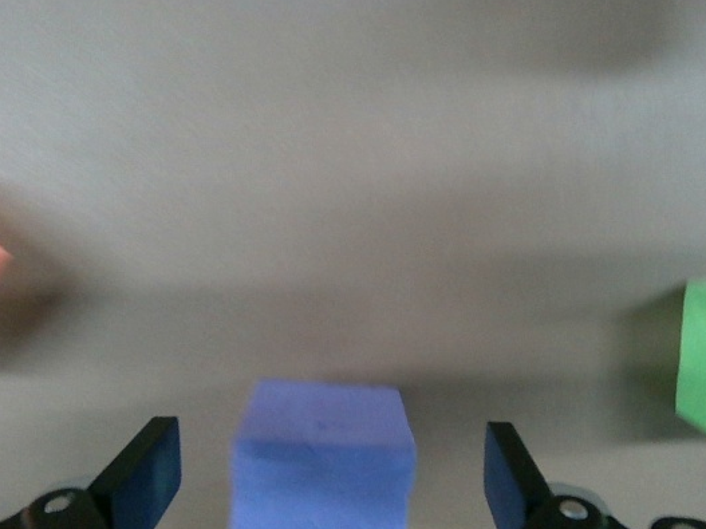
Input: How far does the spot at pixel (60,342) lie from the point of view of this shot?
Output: 22.7 centimeters, roughly.
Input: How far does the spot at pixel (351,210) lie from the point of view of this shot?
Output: 22.2 centimeters, roughly.
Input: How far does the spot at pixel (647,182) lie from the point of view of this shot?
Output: 22.3 centimeters, roughly.
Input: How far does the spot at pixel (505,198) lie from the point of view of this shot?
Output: 22.3 centimeters, roughly.
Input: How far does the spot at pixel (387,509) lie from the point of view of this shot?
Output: 17.0 centimeters, roughly.
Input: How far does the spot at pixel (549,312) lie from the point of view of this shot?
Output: 22.9 centimeters, roughly.
